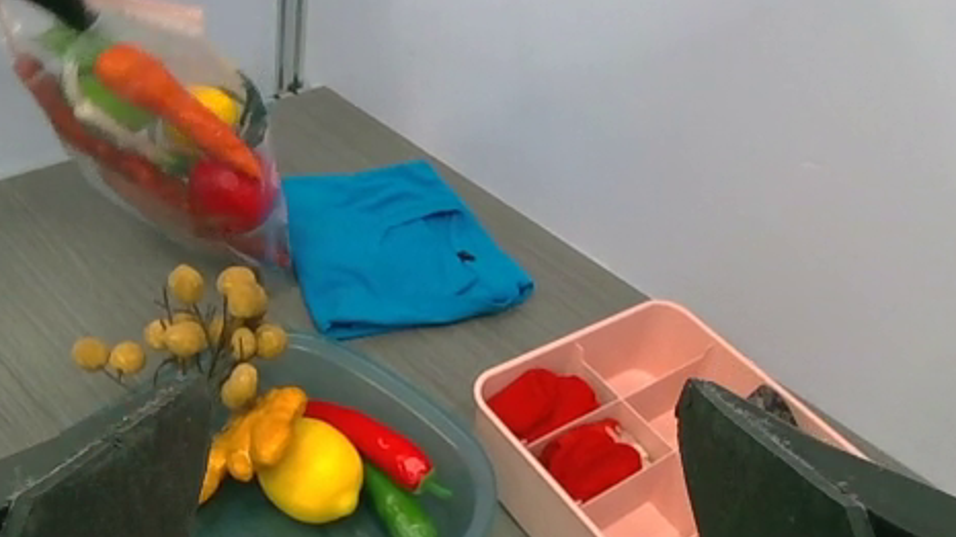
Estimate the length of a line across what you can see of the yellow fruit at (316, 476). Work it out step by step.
Real size ≈ 6.4 cm
Opposite edges: (287, 513), (348, 438)
Size in pixels = √((348 - 287)² + (513 - 438)²) = 97 px
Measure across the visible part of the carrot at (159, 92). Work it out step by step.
Real size ≈ 12.8 cm
Opposite edges: (102, 54), (255, 156)
Size in pixels = √((255 - 102)² + (156 - 54)²) = 184 px
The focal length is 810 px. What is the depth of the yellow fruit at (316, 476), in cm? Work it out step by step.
Depth = focal length × real size / size in pixels = 810 × 6.4 / 97 = 53.4 cm
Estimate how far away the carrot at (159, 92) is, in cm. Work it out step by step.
Depth = focal length × real size / size in pixels = 810 × 12.8 / 184 = 56.3 cm
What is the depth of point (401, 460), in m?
0.564
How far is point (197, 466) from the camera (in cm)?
14.2
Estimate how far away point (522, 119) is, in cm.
88.2
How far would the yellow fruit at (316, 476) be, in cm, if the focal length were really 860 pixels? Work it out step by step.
Depth = focal length × real size / size in pixels = 860 × 6.4 / 97 = 56.7 cm
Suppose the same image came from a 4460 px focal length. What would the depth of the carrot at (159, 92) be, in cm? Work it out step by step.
Depth = focal length × real size / size in pixels = 4460 × 12.8 / 184 = 310.3 cm
